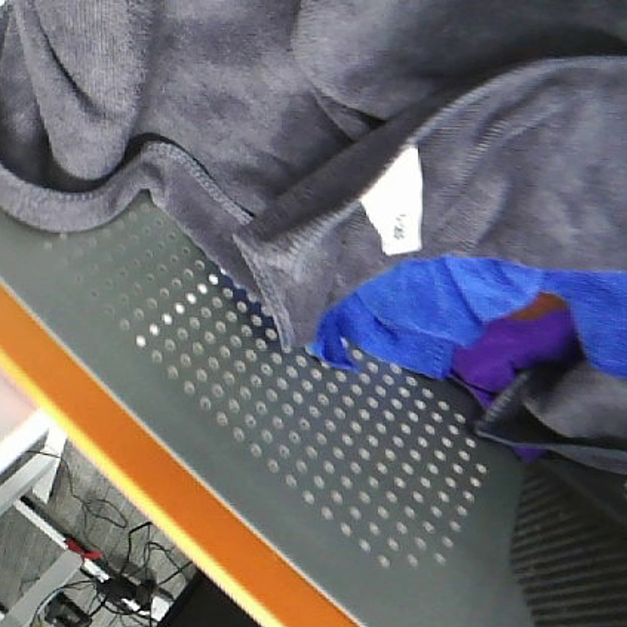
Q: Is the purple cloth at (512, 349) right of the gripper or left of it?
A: I'd say right.
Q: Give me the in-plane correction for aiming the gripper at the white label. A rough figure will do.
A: Jog 6cm right and 2cm up.
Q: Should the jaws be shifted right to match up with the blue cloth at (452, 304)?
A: Yes
